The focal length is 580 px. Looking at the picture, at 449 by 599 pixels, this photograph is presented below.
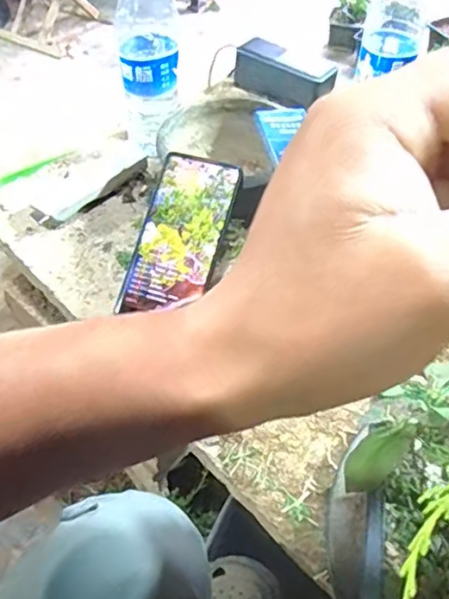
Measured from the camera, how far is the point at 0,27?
2.000 m

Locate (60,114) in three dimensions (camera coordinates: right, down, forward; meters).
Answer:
(-0.546, -0.616, 1.926)

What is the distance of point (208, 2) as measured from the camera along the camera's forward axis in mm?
2174

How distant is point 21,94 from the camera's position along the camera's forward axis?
6.276 feet

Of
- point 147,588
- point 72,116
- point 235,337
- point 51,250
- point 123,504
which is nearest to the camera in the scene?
point 235,337

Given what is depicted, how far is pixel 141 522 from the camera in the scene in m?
0.380

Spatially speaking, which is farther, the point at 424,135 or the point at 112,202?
the point at 112,202

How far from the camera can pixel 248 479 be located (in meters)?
0.442

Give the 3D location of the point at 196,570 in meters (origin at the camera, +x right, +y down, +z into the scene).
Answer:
(-0.018, 0.172, 0.378)

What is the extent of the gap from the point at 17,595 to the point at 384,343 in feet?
1.096

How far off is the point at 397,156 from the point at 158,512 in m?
0.315

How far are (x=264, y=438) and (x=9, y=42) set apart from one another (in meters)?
1.975

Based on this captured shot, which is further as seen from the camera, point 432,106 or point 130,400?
point 130,400

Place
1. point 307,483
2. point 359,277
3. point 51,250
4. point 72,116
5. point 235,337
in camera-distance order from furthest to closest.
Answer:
point 72,116, point 51,250, point 307,483, point 235,337, point 359,277

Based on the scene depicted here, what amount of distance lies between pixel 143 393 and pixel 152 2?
1.686 ft

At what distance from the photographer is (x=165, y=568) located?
36.0 centimetres

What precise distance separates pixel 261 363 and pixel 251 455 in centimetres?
30.7

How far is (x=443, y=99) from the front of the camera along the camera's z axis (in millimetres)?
151

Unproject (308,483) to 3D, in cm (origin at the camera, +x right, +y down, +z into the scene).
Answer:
(6.3, 13.7, 44.0)

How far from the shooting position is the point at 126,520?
1.245ft

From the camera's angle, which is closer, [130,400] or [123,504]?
[130,400]

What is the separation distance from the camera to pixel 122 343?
19.2 cm

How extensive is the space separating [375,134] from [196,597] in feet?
1.042
